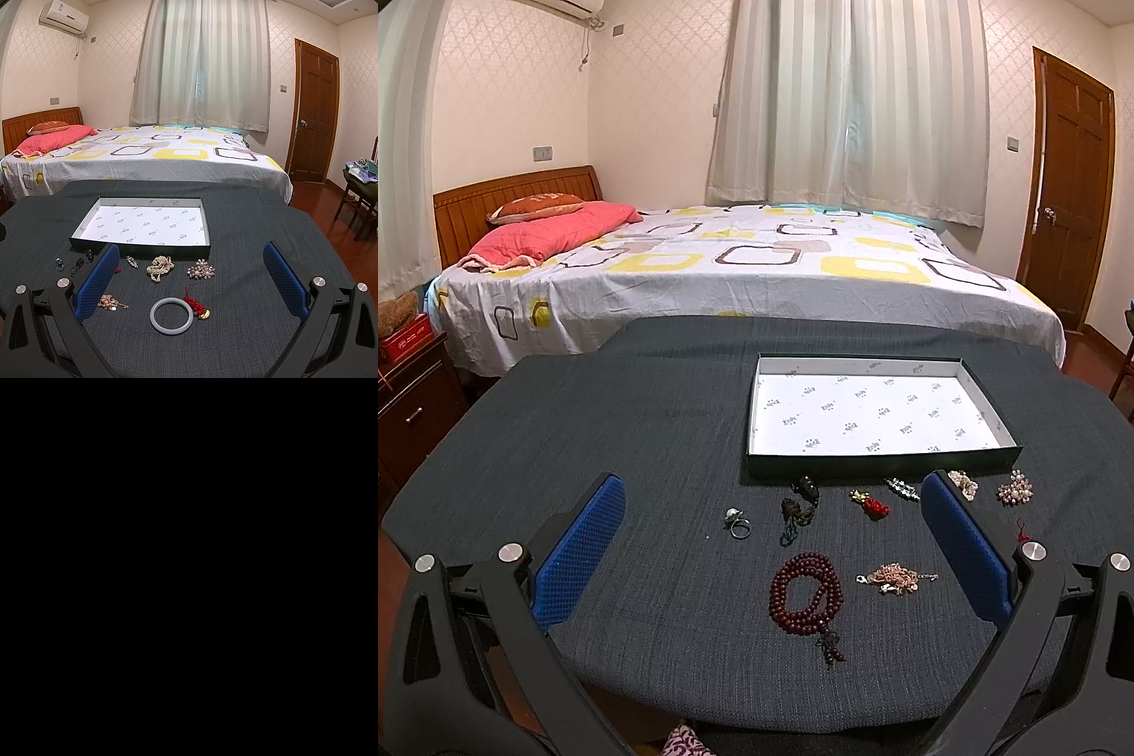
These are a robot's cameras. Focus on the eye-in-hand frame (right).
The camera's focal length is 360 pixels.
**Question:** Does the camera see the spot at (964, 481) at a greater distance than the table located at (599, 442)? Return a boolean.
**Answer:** False

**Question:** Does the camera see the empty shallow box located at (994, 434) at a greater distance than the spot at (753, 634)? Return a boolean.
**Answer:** True

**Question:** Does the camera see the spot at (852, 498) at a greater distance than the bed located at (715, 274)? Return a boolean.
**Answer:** False

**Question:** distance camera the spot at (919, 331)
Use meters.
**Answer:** 0.696 m, roughly.

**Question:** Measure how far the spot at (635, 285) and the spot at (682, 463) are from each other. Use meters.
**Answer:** It's about 0.571 m.

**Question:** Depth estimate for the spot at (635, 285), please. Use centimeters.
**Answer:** Estimated at 81.4 cm.

